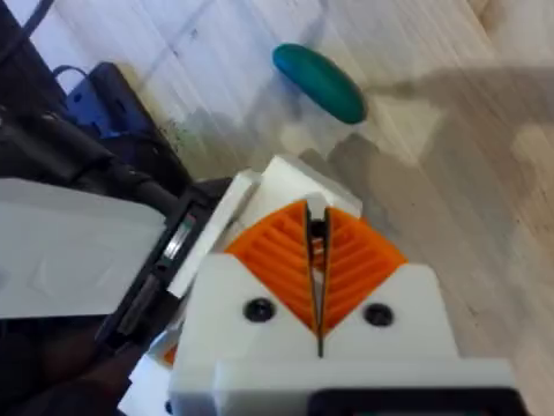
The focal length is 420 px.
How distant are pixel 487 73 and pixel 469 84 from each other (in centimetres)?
1.5

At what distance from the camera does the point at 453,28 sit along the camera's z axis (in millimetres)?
315

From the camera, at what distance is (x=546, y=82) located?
0.301m

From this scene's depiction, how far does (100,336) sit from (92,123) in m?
0.282

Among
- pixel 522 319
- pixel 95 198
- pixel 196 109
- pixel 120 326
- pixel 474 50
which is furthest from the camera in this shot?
pixel 196 109

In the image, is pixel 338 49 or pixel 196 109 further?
pixel 196 109

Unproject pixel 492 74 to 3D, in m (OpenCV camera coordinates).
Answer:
(0.166, -0.103, 0.313)

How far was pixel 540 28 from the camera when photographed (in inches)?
11.58

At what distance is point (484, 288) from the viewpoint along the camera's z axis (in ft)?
1.152

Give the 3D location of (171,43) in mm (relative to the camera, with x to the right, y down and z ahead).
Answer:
(-98, -155, 403)

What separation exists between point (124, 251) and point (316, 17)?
0.836 ft

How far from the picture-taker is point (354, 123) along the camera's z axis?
1.123ft

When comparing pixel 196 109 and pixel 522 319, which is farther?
pixel 196 109

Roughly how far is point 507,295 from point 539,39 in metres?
0.205

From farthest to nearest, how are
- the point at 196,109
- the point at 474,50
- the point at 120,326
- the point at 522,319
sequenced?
1. the point at 196,109
2. the point at 522,319
3. the point at 474,50
4. the point at 120,326

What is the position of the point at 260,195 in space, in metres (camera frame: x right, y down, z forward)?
(-0.008, -0.006, 0.212)

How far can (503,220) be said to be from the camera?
1.092 ft

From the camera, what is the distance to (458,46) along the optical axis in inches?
12.47

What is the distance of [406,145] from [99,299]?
0.257m

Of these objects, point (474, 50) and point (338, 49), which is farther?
point (338, 49)

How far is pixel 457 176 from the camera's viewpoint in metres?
0.338

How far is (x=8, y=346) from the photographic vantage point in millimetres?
1387

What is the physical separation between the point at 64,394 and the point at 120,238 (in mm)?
1441
